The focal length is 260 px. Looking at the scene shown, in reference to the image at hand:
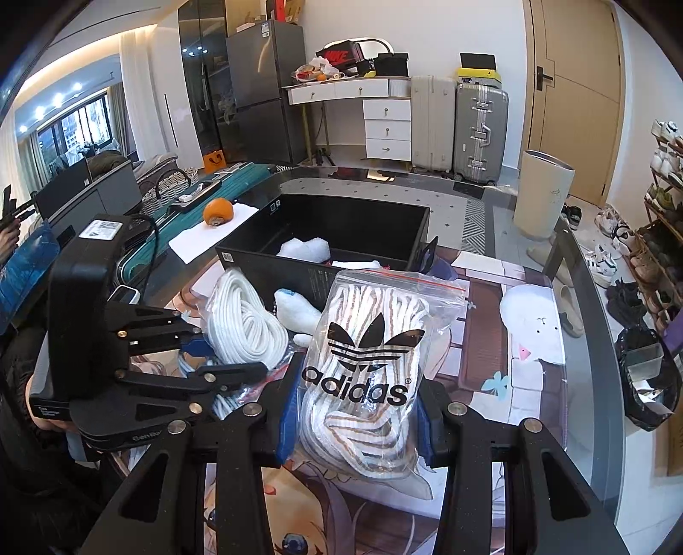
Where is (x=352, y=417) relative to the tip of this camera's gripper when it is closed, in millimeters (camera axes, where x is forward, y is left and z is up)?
(-43, 2, -7)

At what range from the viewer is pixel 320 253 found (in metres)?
0.280

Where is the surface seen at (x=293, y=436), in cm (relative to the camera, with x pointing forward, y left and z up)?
(7.9, 2.1, -4.8)

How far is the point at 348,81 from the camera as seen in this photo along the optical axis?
137.3 centimetres

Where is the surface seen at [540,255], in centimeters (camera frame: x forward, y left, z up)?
(30.1, -26.6, 5.7)

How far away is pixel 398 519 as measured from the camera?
0.119 meters

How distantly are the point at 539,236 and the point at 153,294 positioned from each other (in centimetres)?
57.2

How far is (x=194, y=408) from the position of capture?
11.4cm

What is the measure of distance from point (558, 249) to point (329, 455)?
1.378 feet

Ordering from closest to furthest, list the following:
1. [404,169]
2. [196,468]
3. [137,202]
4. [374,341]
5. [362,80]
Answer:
[196,468]
[374,341]
[137,202]
[362,80]
[404,169]

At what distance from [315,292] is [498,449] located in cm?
16.8

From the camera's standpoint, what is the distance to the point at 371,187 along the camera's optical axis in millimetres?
485

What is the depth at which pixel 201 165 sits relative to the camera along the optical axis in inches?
95.68

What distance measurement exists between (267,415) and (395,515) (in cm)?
12.2

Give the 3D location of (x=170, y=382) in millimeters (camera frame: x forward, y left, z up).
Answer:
(118, 106, -50)

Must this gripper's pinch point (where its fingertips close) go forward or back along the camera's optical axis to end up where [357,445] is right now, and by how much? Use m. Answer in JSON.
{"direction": "back", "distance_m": 0.051}

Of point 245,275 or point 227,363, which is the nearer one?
point 227,363

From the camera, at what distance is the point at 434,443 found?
0.220ft

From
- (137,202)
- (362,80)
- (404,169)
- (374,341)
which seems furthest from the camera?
(404,169)

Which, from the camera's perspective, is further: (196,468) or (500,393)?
(500,393)

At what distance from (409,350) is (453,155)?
185.8cm

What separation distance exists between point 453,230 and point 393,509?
0.346 m

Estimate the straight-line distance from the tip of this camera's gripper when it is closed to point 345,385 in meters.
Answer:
0.033

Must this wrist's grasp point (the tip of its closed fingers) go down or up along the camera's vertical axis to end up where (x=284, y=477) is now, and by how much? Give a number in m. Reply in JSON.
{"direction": "down", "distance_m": 0.087}

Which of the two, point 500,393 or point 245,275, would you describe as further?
point 245,275

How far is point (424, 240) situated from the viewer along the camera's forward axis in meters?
0.232

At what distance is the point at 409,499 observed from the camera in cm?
12.8
